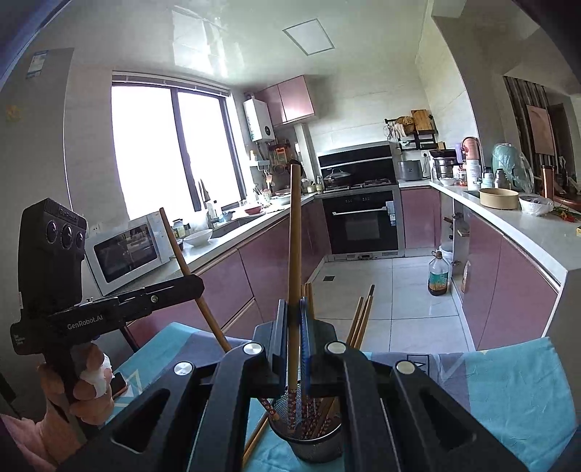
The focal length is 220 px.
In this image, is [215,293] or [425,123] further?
[425,123]

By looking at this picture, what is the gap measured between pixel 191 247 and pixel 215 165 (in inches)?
45.24

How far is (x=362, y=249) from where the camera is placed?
225.3 centimetres

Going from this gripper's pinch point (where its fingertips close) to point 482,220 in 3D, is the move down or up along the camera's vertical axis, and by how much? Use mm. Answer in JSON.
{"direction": "up", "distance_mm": 173}

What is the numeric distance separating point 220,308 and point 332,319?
2.791 ft

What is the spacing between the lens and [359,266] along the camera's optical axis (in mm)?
2183

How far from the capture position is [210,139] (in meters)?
1.85

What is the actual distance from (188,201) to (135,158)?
22.85 inches

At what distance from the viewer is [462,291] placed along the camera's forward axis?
113.4cm

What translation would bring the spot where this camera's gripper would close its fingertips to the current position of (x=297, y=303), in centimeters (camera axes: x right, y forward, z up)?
(0.2, -2.1, 1.0)

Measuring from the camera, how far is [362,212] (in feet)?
6.90

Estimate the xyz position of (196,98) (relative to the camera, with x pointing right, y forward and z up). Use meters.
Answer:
(-0.913, 1.629, 1.461)

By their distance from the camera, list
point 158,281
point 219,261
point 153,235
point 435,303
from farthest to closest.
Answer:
point 435,303 > point 219,261 > point 153,235 > point 158,281

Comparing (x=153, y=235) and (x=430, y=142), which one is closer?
(x=153, y=235)

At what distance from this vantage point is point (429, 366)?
0.827 feet

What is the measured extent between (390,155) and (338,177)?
2.215 ft

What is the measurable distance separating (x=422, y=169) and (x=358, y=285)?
1299 millimetres

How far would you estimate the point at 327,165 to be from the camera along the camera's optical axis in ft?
8.02

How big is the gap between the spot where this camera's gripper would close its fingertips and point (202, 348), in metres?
0.39

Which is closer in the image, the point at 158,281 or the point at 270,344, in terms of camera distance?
the point at 270,344

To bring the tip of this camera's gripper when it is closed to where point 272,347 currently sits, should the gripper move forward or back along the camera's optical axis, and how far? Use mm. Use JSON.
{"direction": "back", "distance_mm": 53}

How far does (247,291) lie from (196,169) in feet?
4.00

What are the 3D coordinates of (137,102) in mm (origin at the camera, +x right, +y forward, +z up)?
(-1130, 1060, 1085)

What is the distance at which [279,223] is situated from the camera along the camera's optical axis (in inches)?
61.83

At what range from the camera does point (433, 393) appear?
0.147 feet

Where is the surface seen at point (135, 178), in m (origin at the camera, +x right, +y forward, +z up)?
(-1.044, 1.157, 0.484)

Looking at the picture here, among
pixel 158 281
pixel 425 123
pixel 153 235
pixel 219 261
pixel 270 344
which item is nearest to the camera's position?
pixel 270 344
